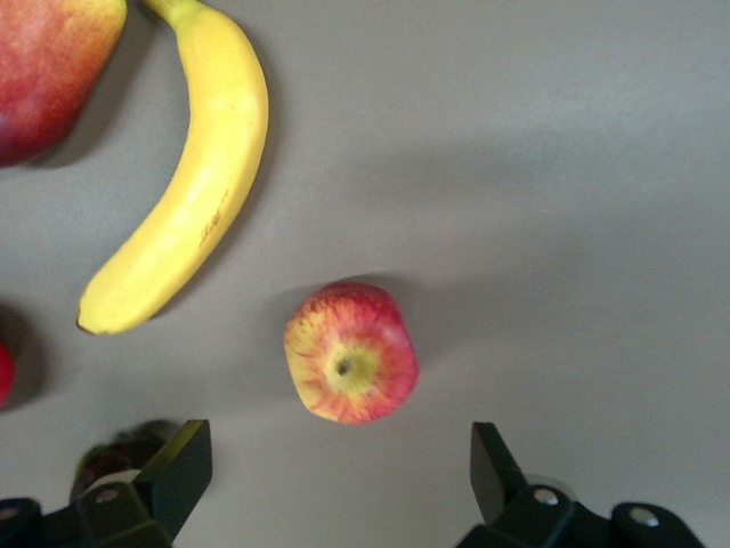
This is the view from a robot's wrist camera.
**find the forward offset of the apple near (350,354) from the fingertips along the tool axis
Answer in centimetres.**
Around 5.3 cm.

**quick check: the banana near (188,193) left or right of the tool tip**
Left.

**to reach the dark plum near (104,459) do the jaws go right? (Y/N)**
N.

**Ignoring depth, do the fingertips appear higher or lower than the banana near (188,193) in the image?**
Lower.

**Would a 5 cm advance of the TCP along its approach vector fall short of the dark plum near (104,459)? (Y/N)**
Y.

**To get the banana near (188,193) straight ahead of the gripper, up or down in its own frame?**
Up.

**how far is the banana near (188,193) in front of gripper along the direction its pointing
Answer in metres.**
Around 0.062 m.

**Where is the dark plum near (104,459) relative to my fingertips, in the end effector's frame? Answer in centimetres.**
13.8 cm to the left, 4.6 cm down and 7.8 cm forward.

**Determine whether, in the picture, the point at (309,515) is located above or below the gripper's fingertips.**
Below.

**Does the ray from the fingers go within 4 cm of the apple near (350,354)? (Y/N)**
Y.

